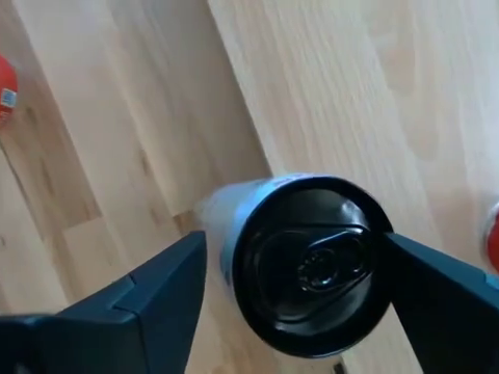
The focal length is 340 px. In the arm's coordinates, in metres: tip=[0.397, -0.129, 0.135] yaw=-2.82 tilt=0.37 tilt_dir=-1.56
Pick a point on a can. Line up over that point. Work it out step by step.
Can: pixel (296, 226)
Where the gripper would land: (301, 245)
Offset right in the picture ≈ -0.004 m
Offset up in the picture ≈ 0.008 m
Picture right, in the arm's axes = (cos(yaw), sin(yaw)) = (cos(-2.82), sin(-2.82)) = (-0.949, -0.316)
Picture up, in the arm's axes = (-sin(yaw), cos(yaw)) = (0.316, -0.949)
Move = offset right * picture right + offset up * picture up = -0.004 * (-0.949, -0.316) + 0.008 * (0.316, -0.949) = (0.006, -0.006) m
New position = tip + move = (0.397, -0.129) + (0.006, -0.006) = (0.403, -0.135) m
Length of the move = sqrt(0.006^2 + (-0.006)^2) = 0.008 m
Lined up already (within 0.02 m)? 0.008 < 0.02, so yes
